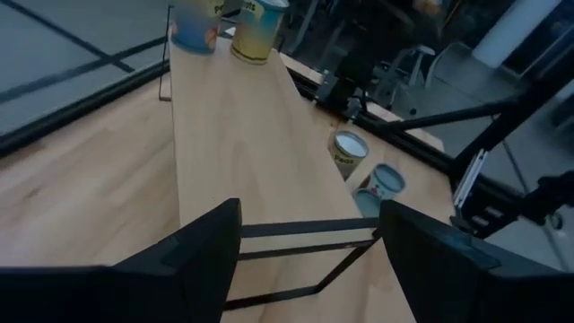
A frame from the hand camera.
Question: Which direction, left or right, aligns the end effector with the blue can near (198, 13)?
Answer: Left.

Question: Please estimate how far the blue can near (198, 13) lies ahead of the gripper tips along its pointing axis. I need it in centimeters. A rough figure will do.
Answer: 34 centimeters.

